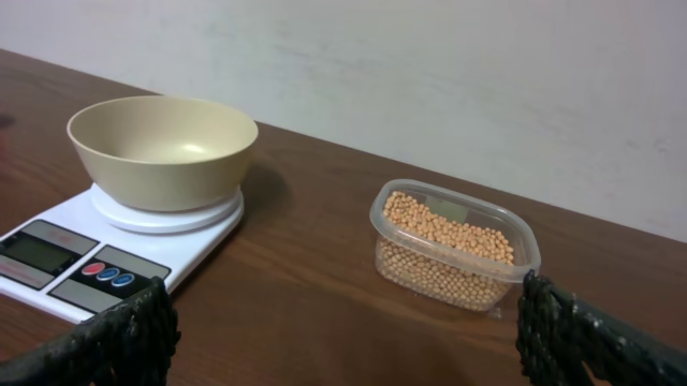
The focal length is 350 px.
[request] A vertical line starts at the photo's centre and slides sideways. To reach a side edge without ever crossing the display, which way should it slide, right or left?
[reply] right
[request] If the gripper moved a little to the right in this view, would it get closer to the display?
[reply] no
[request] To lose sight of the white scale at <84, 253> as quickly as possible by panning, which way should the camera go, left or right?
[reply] right
